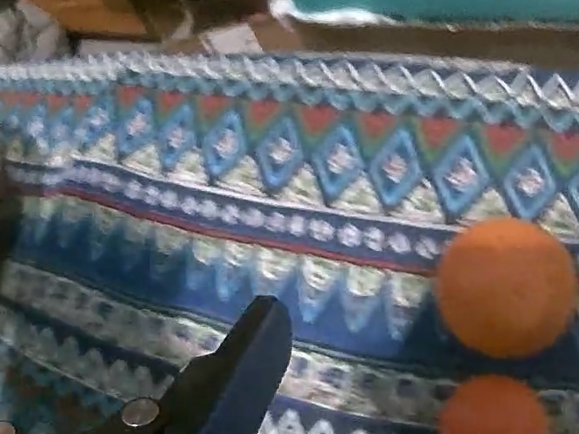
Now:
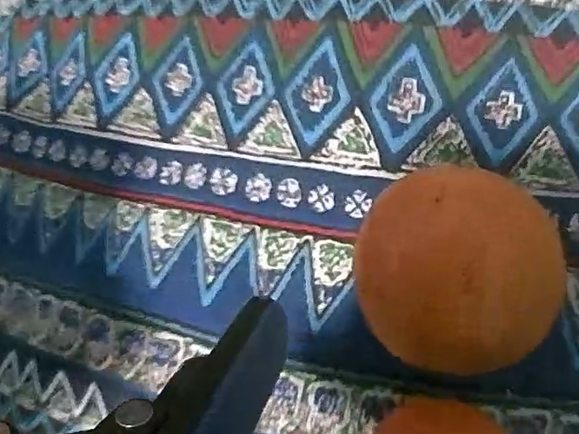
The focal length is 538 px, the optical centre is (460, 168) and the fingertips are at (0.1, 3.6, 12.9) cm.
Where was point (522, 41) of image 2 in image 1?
[544, 134]
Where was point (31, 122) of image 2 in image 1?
[142, 175]
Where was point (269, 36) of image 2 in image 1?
[357, 124]
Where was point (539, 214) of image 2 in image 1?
[561, 253]
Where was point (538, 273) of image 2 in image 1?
[558, 295]
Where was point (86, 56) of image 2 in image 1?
[194, 126]
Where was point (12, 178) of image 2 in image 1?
[124, 219]
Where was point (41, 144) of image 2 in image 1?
[153, 193]
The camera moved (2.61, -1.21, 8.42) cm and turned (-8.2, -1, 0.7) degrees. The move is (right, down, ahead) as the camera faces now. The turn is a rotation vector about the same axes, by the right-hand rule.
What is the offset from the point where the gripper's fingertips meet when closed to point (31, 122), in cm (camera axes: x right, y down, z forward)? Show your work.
Same point in image 1: (142, 175)
Lens distortion: too large to triangulate
Depth by eye ≈ 21.0 cm
Right of the camera ≈ -22.0 cm
Down from the camera ≈ -2.3 cm
From the fingertips = (right, down, depth) - fingertips = (-22.0, -2.3, 21.0) - (0.1, 3.6, 12.9) = (-22.1, -5.9, 8.1) cm
Between the fingers? no
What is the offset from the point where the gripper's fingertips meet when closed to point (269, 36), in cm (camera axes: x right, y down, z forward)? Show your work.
Same point in image 1: (357, 124)
Lens distortion: too large to triangulate
Depth by eye ≈ 21.3 cm
Right of the camera ≈ -8.1 cm
Down from the camera ≈ -5.6 cm
From the fingertips = (right, down, depth) - fingertips = (-8.1, -5.6, 21.3) - (0.1, 3.6, 12.9) = (-8.2, -9.2, 8.4) cm
Between the fingers? no
